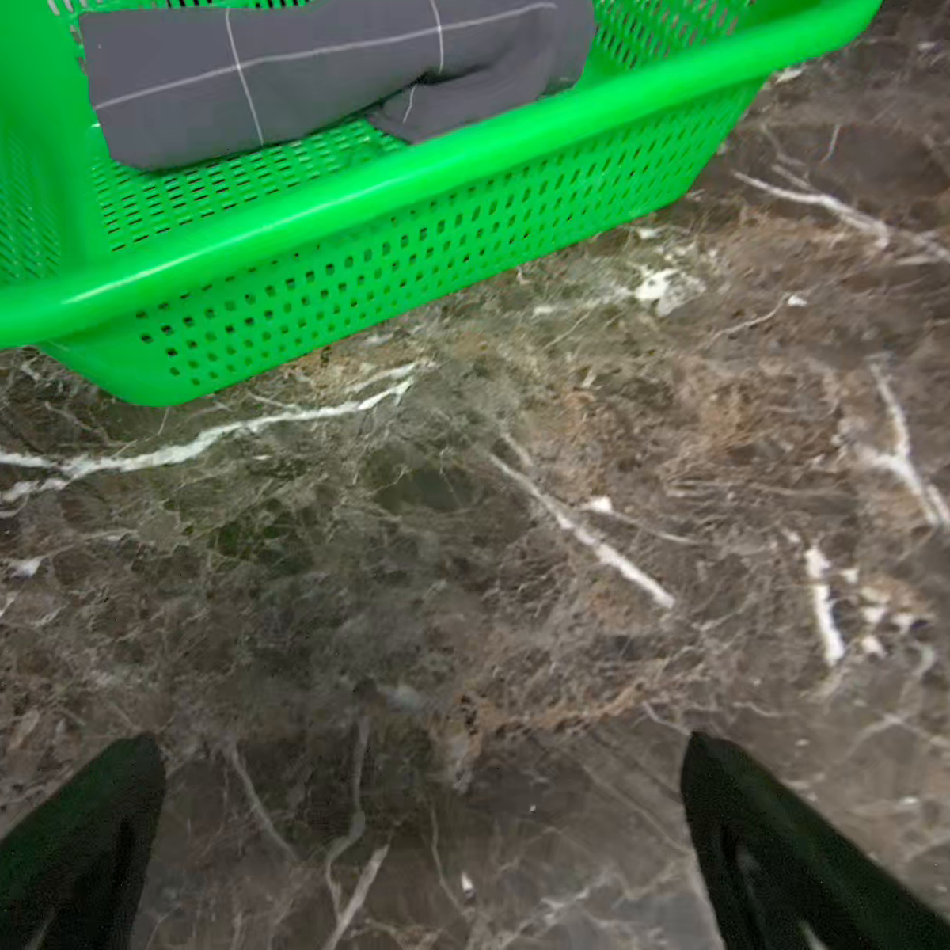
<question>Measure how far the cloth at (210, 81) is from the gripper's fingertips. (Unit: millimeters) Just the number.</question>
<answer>290</answer>
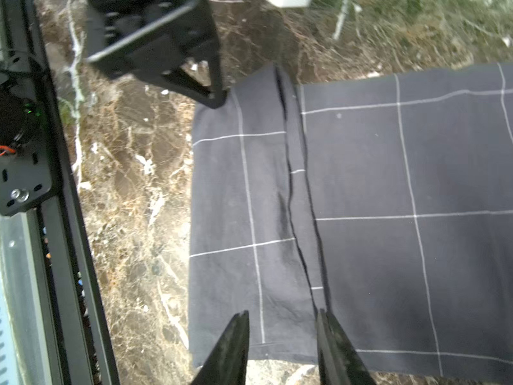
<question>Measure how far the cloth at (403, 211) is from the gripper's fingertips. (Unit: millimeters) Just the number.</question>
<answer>142</answer>
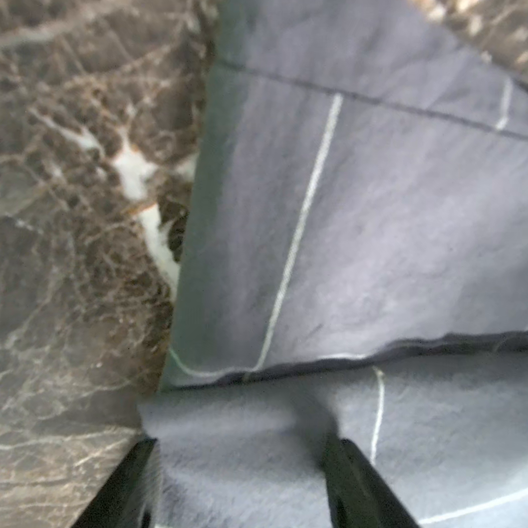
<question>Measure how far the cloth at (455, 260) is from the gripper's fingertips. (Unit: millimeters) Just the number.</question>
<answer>77</answer>
